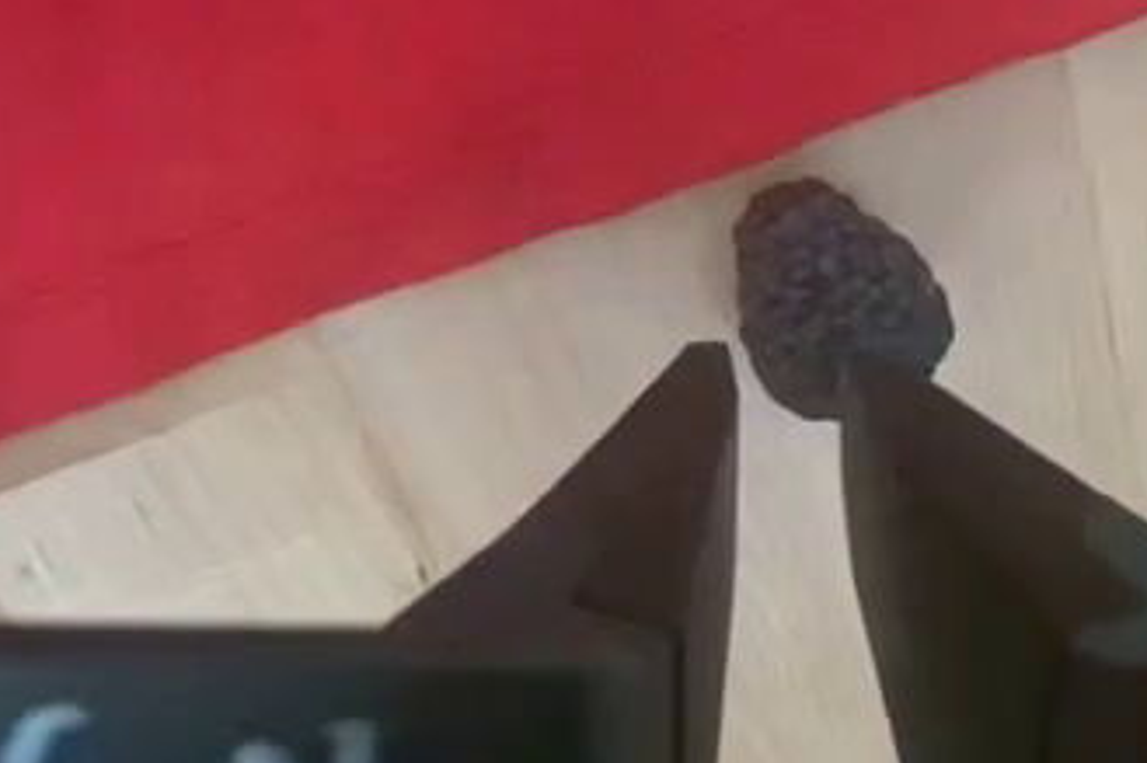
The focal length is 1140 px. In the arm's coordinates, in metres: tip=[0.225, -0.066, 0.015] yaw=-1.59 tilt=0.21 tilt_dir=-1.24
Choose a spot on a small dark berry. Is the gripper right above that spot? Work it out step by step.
Small dark berry: at (838, 294)
Spot straight below the gripper: (757, 363)
Error right in the image: about 0.009 m
Error up in the image: about 0.006 m
Image right, in the arm's axes = (cos(yaw), sin(yaw)) = (cos(-1.59), sin(-1.59)) = (-0.019, -1.000)
Image up, in the arm's axes = (-sin(yaw), cos(yaw)) = (1.000, -0.019)
Move = error right * image right + error up * image up = 0.009 * (-0.019, -1.000) + 0.006 * (1.000, -0.019) = (0.006, -0.009) m
Target = tip + move = (0.225, -0.066) + (0.006, -0.009) = (0.231, -0.075) m
Length of the move = sqrt(0.006^2 + (-0.009)^2) = 0.011 m
Lined up (within 0.02 m)? 0.011 < 0.02, so yes
